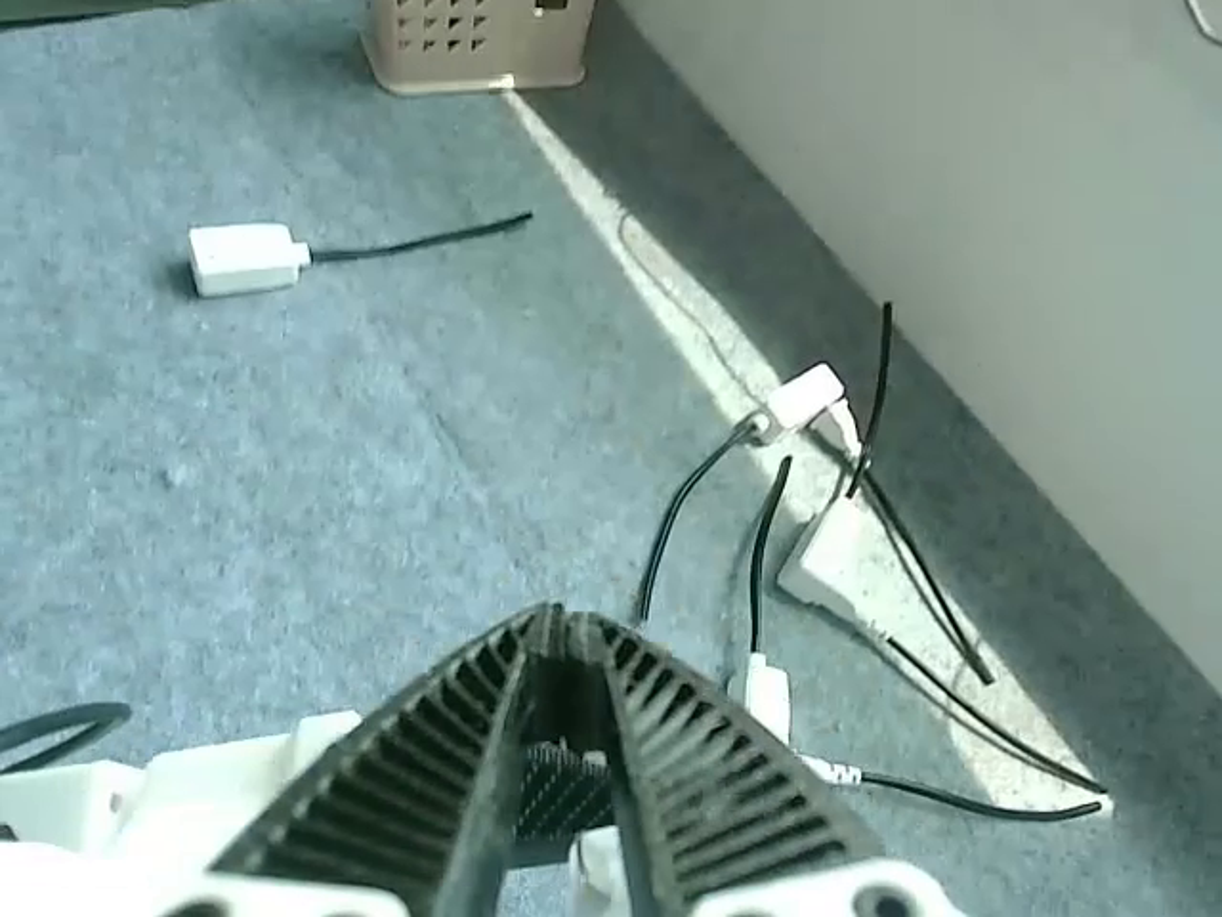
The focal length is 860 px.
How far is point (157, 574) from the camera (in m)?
0.36
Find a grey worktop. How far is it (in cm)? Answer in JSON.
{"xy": [289, 478], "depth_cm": 39.6}
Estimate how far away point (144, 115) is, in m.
0.49
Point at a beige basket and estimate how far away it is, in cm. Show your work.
Position in the image: (476, 41)
Edge pixels: (363, 47), (583, 47)
Span in the image = 583 − 363 = 220 px
True span ≈ 13.9 cm
Distance = focal length × true span ÷ span in the image = 860 × 13.9 ÷ 220 = 54.3 cm
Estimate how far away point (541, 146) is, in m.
0.55
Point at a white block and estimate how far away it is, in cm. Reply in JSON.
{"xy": [825, 554], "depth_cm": 41.1}
